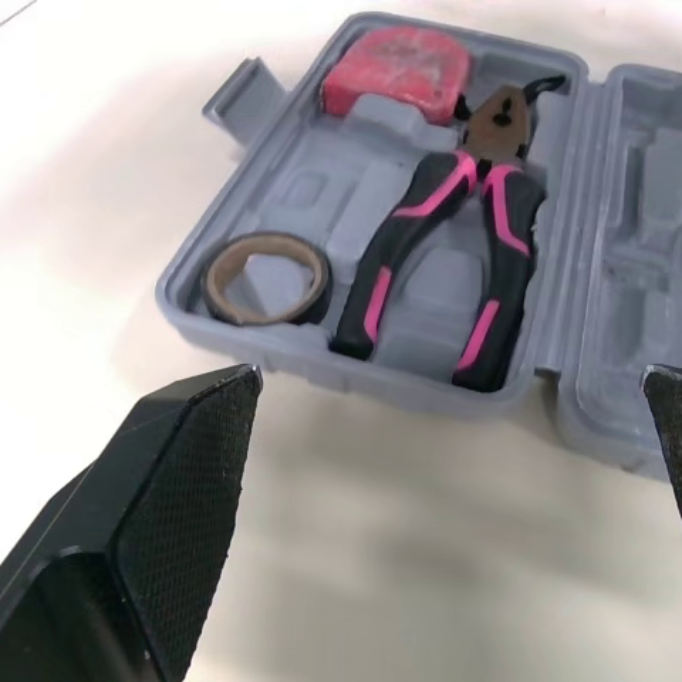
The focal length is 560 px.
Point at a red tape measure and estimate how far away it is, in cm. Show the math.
Location: (398, 87)
Endpoints: (332, 66), (468, 79)
Size in the image = sqrt((468 - 332)^2 + (79 - 66)^2) = 137 px
Physical size ≈ 6.0 cm
Depth = focal length * physical size / size in the image = 560 * 6.0 / 137 = 24.5 cm
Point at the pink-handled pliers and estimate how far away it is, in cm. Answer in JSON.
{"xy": [510, 235], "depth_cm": 19.8}
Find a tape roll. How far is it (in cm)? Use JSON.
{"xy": [270, 277], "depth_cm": 19.1}
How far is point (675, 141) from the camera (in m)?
0.239
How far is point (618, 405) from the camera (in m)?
0.176
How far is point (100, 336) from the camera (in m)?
0.204
